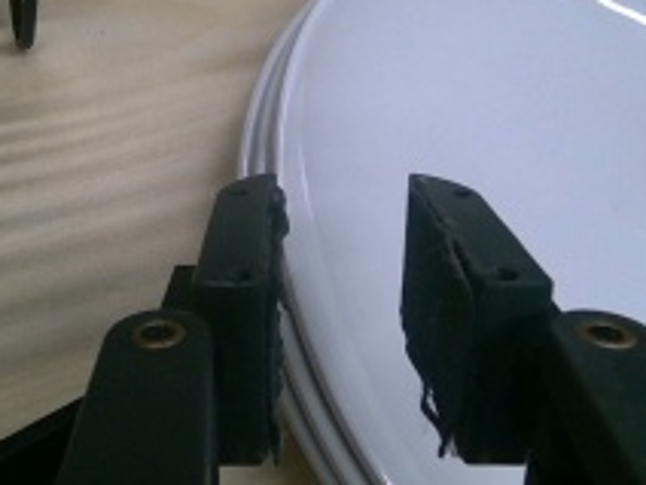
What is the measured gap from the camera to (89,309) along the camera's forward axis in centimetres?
13.5

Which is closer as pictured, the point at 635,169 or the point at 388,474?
the point at 388,474

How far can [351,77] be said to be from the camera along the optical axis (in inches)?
6.71

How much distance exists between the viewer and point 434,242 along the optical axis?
9.0 centimetres

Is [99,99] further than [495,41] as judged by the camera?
No

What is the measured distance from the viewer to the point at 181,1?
0.575 ft

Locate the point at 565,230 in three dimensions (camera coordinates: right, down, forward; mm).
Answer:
(71, -4, 198)

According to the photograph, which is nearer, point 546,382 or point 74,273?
point 546,382

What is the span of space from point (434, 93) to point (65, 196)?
106mm

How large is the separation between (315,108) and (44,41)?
2.66 inches

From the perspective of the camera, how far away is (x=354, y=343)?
0.136m

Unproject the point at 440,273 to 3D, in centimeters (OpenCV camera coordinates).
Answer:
(1.5, 0.4, 8.7)

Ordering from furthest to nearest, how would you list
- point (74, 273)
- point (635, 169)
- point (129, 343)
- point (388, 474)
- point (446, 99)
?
point (635, 169), point (446, 99), point (74, 273), point (388, 474), point (129, 343)

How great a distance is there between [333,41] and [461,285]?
0.336 feet

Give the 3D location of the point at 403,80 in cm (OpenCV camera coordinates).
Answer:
(2.2, -4.5, 18.4)

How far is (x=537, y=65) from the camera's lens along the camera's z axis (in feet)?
0.695

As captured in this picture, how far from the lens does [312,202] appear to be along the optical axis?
0.149 m

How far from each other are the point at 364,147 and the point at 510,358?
0.099 m

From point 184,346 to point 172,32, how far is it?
0.405 ft

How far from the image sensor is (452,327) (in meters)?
0.084

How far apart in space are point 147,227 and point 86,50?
0.160 feet

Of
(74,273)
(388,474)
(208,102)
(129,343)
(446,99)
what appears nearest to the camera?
(129,343)

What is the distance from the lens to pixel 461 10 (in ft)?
0.649
